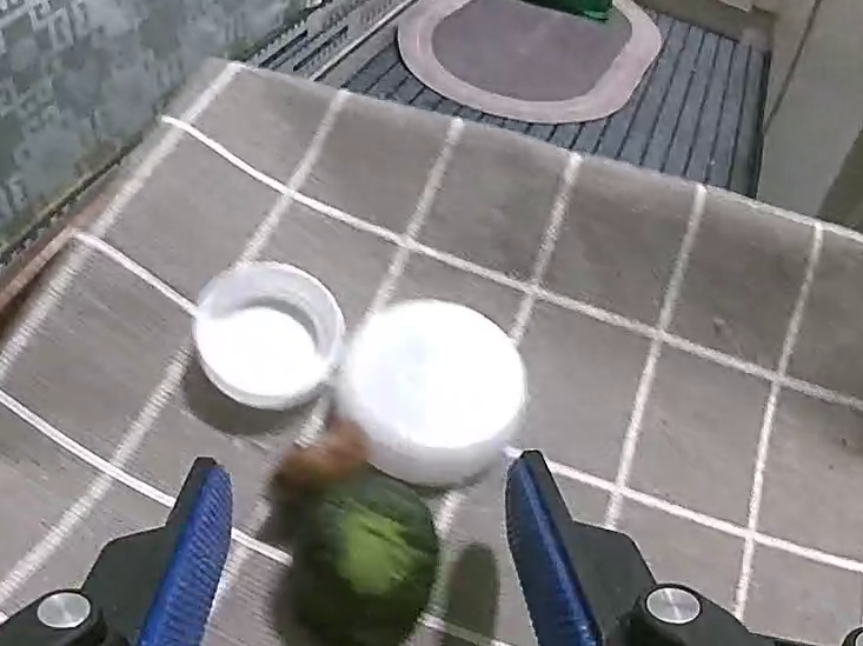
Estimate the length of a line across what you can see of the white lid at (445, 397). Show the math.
Physical size ≈ 3.7 cm
Edge pixels: (345, 357), (514, 425)
Apparent size = √((514 − 345)² + (425 − 357)²) = 182 px
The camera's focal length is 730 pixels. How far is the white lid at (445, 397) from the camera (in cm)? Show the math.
Depth = focal length × physical size ÷ apparent size = 730 × 3.7 ÷ 182 = 14.8 cm
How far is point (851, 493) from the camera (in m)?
0.136
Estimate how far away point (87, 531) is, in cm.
12.8
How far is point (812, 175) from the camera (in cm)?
52.8
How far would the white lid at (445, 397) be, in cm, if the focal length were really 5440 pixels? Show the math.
Depth = focal length × physical size ÷ apparent size = 5440 × 3.7 ÷ 182 = 110.6 cm
